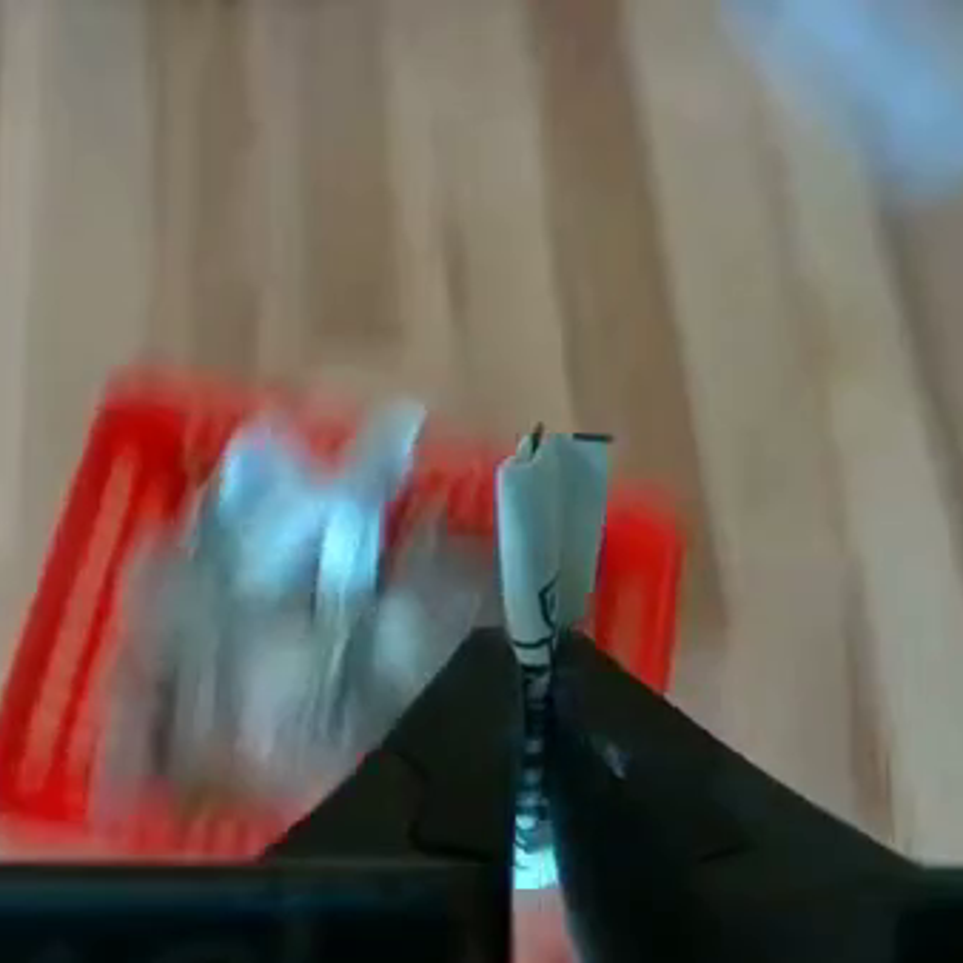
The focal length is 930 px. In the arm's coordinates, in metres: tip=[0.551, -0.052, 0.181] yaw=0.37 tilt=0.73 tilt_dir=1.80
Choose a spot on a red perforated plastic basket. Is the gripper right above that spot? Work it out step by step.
Red perforated plastic basket: at (52, 750)
Spot straight below the gripper: (416, 798)
Offset right in the image ≈ -0.098 m
Offset up in the image ≈ 0.010 m
Image right, in the arm's axes = (cos(yaw), sin(yaw)) = (cos(0.37), sin(0.37)) = (0.932, 0.362)
Image up, in the arm's axes = (-sin(yaw), cos(yaw)) = (-0.362, 0.932)
Move = offset right × image right + offset up × image up = -0.098 × (0.932, 0.362) + 0.010 × (-0.362, 0.932) = (-0.095, -0.026) m
Goal = tip + move = (0.551, -0.052) + (-0.095, -0.026) = (0.456, -0.078) m
Length of the move = √((-0.095)² + (-0.026)²) = 0.098 m
Lined up (within 0.02 m)? 0.098 ≥ 0.02, so no
